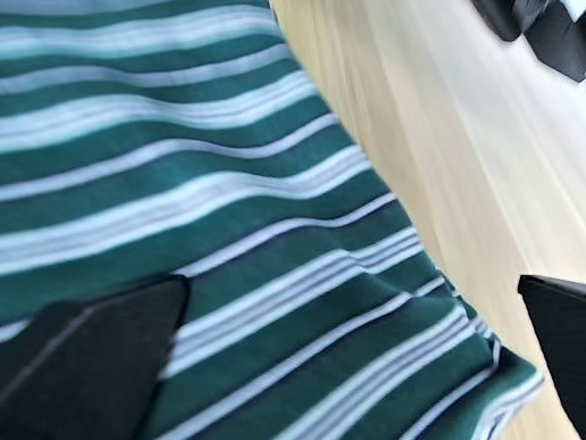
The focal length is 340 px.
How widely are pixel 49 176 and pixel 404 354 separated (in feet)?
0.422

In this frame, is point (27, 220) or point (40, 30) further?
point (40, 30)

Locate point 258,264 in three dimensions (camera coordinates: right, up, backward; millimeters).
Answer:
(-12, -15, -116)

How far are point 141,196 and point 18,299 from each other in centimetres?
4.4

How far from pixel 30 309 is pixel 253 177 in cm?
8.0

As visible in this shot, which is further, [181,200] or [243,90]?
[243,90]

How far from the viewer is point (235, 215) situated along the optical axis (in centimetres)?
12.3

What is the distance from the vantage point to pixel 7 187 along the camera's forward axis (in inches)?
4.26

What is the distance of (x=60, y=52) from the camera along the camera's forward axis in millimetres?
141

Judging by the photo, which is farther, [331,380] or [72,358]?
[331,380]

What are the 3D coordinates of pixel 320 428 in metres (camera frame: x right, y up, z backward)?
(0.008, -0.062, -0.097)

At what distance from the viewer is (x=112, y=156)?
4.87 inches

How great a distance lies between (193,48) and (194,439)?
158 millimetres

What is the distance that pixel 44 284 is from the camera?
98 mm

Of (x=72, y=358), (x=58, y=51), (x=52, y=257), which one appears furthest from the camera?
(x=58, y=51)

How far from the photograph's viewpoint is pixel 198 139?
14.0 centimetres

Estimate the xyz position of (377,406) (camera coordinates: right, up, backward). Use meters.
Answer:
(0.027, -0.060, -0.104)

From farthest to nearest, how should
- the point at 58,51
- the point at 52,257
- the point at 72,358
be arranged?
the point at 58,51, the point at 52,257, the point at 72,358

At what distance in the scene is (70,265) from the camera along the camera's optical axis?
4.05 inches

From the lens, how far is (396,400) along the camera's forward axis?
106mm

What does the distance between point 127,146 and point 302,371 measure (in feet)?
0.314

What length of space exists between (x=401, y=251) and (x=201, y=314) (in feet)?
0.297

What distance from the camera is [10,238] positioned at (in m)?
0.101
